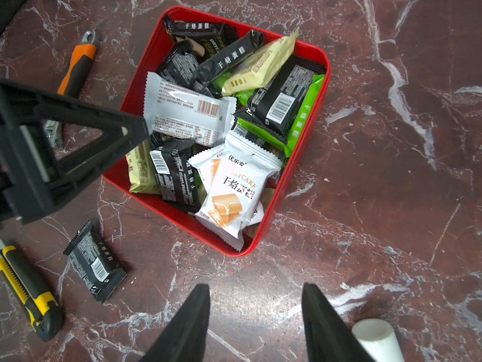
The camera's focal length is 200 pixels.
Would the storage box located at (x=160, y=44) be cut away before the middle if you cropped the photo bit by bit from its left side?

yes

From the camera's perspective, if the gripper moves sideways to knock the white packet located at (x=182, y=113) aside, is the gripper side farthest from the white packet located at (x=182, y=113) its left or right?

right

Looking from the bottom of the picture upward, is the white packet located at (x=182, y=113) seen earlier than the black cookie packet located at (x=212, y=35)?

yes

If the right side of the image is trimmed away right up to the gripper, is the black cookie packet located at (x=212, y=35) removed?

no

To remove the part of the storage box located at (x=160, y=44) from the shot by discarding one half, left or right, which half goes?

left

